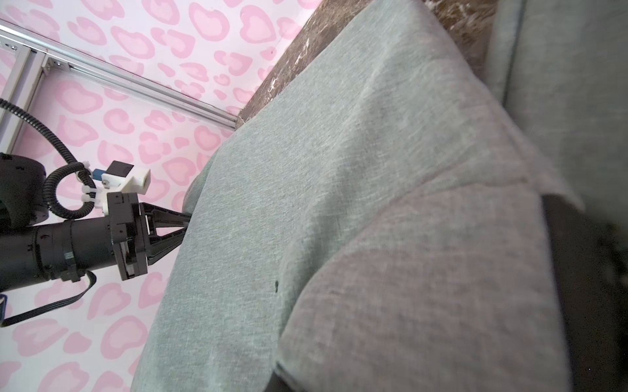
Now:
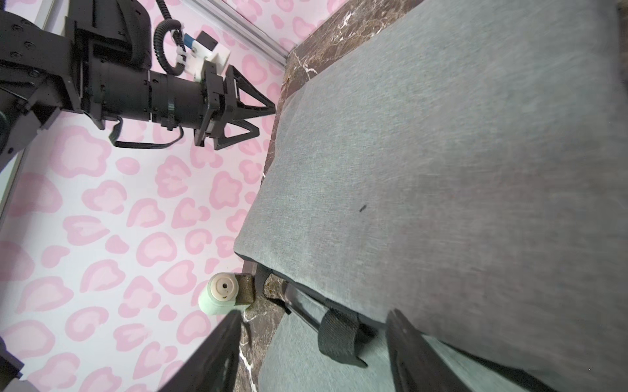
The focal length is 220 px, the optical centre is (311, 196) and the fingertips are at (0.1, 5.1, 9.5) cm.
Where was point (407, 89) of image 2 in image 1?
[312, 146]
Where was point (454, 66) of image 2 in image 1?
[344, 111]
